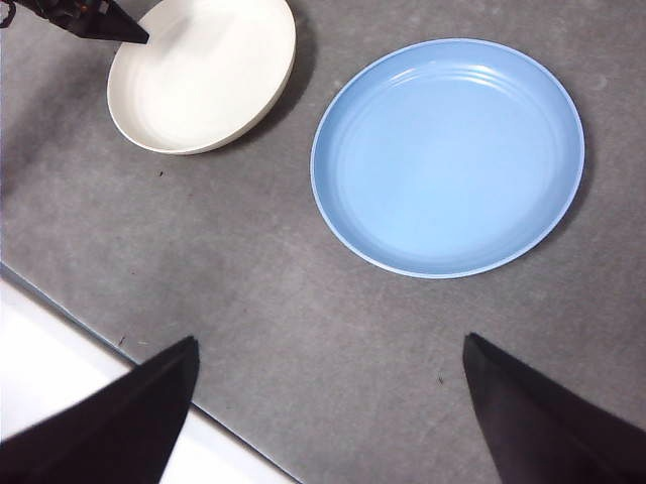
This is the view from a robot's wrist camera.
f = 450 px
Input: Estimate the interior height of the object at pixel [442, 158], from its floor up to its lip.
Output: 0.02 m
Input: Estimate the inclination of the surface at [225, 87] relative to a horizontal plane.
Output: 1 deg
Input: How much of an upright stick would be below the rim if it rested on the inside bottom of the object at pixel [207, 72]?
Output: 0.02 m
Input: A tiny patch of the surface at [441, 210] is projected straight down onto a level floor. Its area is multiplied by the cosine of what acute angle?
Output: 1 deg
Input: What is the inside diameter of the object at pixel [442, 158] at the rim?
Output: 0.18 m
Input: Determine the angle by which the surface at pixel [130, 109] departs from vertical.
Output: 53 deg
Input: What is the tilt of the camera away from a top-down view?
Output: 25 deg
